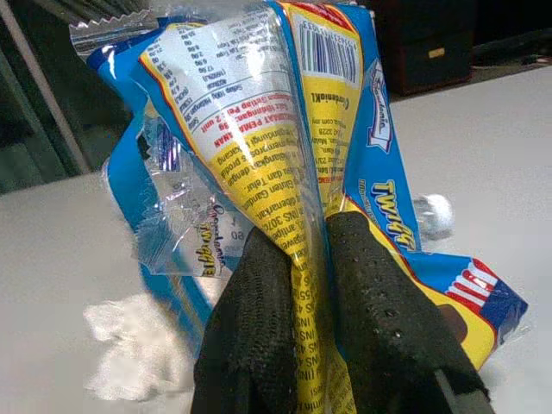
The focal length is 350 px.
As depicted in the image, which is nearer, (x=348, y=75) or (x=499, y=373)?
(x=348, y=75)

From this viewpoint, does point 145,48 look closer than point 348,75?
Yes

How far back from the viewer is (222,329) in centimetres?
6.2

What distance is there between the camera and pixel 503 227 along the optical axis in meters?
0.294

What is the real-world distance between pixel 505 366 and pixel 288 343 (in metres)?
0.193

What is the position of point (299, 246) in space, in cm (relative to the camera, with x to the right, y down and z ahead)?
(0.5, 0.9, 7.7)

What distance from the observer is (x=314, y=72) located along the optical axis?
101mm

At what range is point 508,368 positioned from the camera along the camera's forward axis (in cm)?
19.1

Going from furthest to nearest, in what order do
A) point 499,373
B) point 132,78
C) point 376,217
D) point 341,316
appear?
1. point 499,373
2. point 376,217
3. point 132,78
4. point 341,316

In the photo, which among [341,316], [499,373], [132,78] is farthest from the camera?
[499,373]

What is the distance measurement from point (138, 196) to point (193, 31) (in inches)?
2.05

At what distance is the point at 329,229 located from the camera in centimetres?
8.7

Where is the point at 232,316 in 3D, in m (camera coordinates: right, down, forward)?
(-0.008, 0.020, 0.063)

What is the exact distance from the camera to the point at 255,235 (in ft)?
0.262

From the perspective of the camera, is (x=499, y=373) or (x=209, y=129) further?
(x=499, y=373)

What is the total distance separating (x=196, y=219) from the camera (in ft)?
0.345

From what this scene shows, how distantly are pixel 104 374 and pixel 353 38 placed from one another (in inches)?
10.26

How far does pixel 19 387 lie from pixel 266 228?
0.926 ft

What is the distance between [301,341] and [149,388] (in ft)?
0.637

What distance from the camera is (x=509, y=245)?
0.899 feet

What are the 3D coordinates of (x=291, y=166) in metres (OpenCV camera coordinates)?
(0.003, -0.010, 0.083)

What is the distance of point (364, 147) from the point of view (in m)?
0.128
